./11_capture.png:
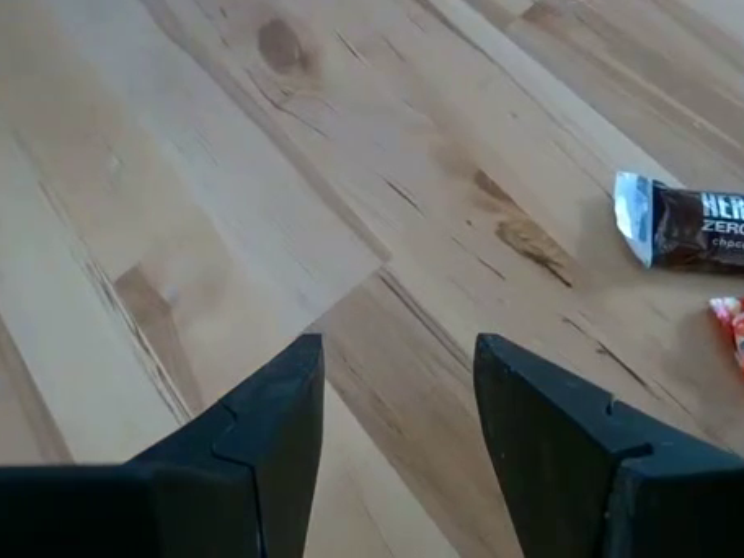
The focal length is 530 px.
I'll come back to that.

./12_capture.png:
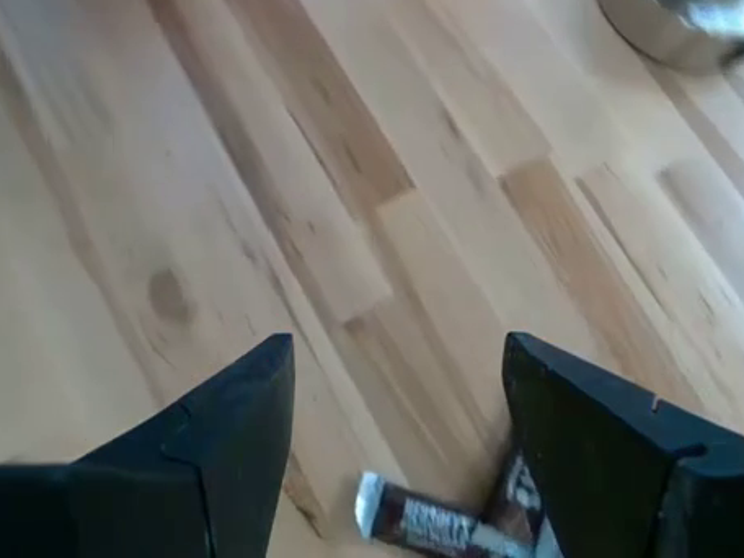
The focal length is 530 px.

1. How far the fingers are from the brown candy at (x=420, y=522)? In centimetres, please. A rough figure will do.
approx. 18 cm
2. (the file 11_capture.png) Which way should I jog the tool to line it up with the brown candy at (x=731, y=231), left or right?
right
